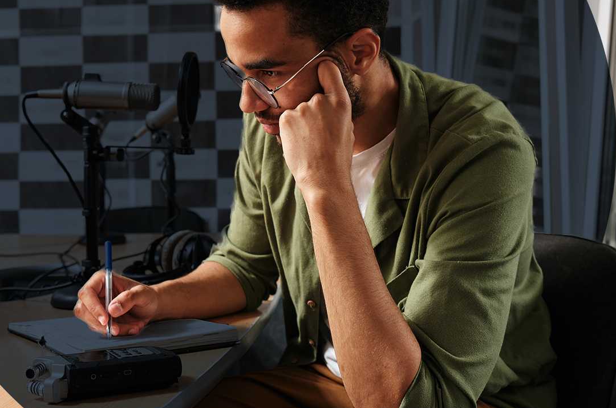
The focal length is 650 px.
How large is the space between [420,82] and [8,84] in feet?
8.25

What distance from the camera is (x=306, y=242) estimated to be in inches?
42.1

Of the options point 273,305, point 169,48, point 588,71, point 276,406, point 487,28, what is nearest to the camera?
point 276,406

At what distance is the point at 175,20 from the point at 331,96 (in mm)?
2128

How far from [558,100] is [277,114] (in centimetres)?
100

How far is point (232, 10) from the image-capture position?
90 cm

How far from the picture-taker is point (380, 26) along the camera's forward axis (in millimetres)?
1010

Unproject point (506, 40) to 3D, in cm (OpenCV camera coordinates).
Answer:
(62, -52, 204)

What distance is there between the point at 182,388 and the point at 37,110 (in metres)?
2.47

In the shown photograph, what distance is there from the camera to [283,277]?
3.79 ft

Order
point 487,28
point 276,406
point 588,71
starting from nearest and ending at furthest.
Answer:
point 276,406 → point 588,71 → point 487,28

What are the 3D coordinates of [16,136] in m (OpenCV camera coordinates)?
(-1.38, -0.32, 3.01)

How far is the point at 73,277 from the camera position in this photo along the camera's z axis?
4.17ft

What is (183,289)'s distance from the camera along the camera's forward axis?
40.9 inches

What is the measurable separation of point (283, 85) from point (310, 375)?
1.56ft

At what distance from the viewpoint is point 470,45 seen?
2309 mm

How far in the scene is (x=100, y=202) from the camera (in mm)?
1884

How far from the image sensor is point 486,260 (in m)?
0.80

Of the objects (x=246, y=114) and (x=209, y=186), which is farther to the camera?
(x=209, y=186)

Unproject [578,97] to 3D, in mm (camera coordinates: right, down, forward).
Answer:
(653, -257, 1585)

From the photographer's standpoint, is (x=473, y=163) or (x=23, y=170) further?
(x=23, y=170)

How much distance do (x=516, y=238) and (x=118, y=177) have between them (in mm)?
2337

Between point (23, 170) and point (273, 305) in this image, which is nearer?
point (273, 305)
